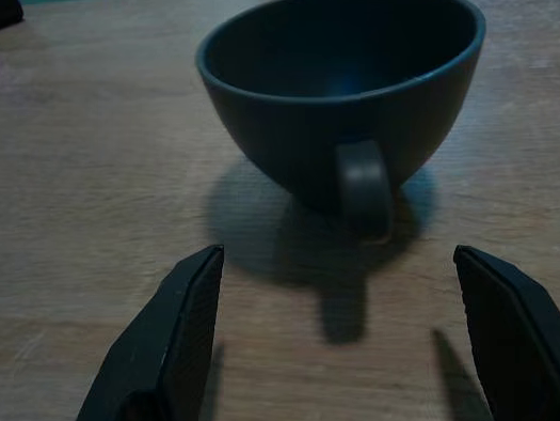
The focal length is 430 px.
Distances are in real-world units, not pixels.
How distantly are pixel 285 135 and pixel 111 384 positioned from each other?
0.07m

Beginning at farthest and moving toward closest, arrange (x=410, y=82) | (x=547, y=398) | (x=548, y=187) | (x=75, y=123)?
(x=75, y=123)
(x=548, y=187)
(x=410, y=82)
(x=547, y=398)

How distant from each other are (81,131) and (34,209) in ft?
0.21

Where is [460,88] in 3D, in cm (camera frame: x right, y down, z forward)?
(4.8, -3.2, 11.3)

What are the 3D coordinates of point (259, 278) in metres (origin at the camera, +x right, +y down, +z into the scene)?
(-0.006, 0.021, 0.138)

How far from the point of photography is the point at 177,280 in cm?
8.2

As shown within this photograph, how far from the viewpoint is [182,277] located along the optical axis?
0.273ft

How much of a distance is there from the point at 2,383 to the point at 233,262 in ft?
0.24

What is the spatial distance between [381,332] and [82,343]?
0.09m

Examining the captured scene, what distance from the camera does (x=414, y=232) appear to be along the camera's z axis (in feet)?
0.46

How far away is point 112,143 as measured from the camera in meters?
0.22

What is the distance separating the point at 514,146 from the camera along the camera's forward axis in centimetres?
16.6

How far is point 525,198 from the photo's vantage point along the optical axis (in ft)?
0.47

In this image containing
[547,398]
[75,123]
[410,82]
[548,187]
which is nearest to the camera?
[547,398]

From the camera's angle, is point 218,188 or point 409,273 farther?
point 218,188

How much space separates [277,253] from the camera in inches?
5.72

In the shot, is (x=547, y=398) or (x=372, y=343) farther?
(x=372, y=343)

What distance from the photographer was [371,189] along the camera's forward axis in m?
0.09

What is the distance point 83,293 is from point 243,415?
0.236ft

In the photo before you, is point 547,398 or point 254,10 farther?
point 254,10

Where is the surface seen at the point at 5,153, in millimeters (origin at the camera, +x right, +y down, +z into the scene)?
(-144, -30, 232)

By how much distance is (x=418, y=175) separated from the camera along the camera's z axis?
0.538 feet

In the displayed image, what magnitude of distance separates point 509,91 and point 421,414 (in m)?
0.16
